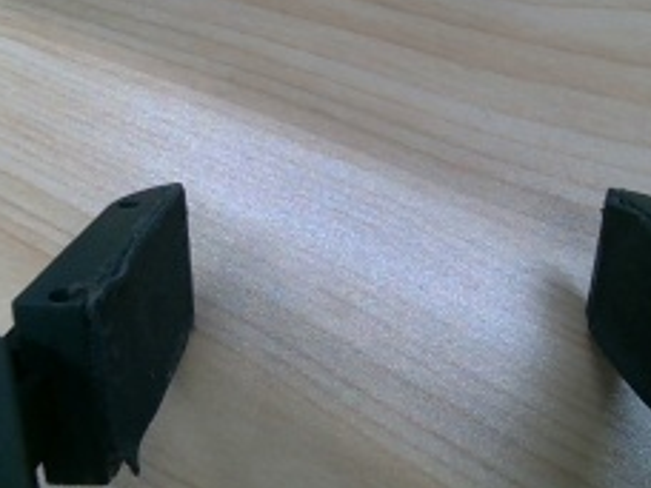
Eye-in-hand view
Camera-to-pixel column 358, row 49 range? Answer in cm. Digits only.
Answer:
13.1
Guess how far pixel column 69, row 229 is from the lens. Answer in cm. Digits only.
Answer:
11.3
is pixel column 55, row 166 further away than 8.9 cm from cam
(yes/no)
Answer:
Yes
What's the distance from my viewpoint to pixel column 555, row 158? Answer in cm. Digits only.
Answer:
11.8
From where this photo was taken, how far away is pixel column 147, row 78? Answer in cm. Digits only.
Answer:
12.8
Pixel column 306, row 121 — depth? Answer in cm. Digits only.
Answer:
12.3
Distance of pixel column 641, row 7 from camera < 9 cm? (yes/no)
Answer:
No
